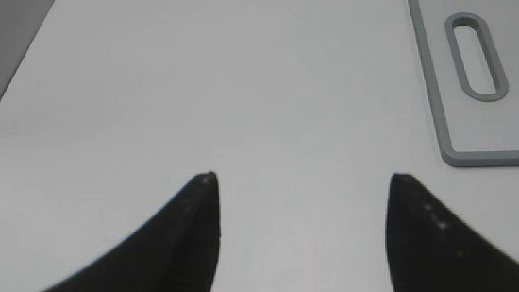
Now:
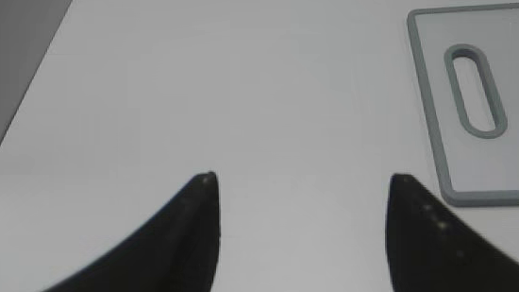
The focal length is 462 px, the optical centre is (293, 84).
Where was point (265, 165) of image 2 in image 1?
[262, 129]
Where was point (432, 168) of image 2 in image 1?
[432, 132]
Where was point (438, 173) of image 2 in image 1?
[438, 135]
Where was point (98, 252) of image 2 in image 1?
[91, 213]
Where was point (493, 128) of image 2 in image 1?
[493, 91]
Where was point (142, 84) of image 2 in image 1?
[138, 52]
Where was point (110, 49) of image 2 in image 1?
[107, 20]
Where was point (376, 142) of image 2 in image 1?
[375, 106]
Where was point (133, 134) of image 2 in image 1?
[129, 100]
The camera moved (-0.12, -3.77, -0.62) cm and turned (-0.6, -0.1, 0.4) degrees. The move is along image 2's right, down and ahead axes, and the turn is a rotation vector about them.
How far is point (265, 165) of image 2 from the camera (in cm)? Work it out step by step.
Match in image 1: (262, 129)
Lens distortion: small
Corrected for the turn = (262, 129) rotated by (0.6, 0.1, -0.4) degrees = (263, 124)
Disparity in y = 124 - 165 = -41 px
Pixels from centre = 124 - 84 = 40 px
Depth = (focal length * move down - pixels from centre * move ahead) / disparity = (462 * (-3.77) - 40 * (-0.62)) / (-41) = (-1741.74 - (-24.8)) / (-41) = -1716.94 / (-41) = 41.9 cm
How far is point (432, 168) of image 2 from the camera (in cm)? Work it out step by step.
Match in image 1: (432, 132)
Lens distortion: small
Corrected for the turn = (432, 132) rotated by (0.6, 0.1, -0.4) degrees = (433, 126)
Disparity in y = 126 - 168 = -42 px
Pixels from centre = 126 - 84 = 42 px
Depth = (focal length * move down - pixels from centre * move ahead) / disparity = (462 * (-3.77) - 42 * (-0.62)) / (-42) = (-1741.74 - (-26.04)) / (-42) = -1715.7 / (-42) = 40.9 cm
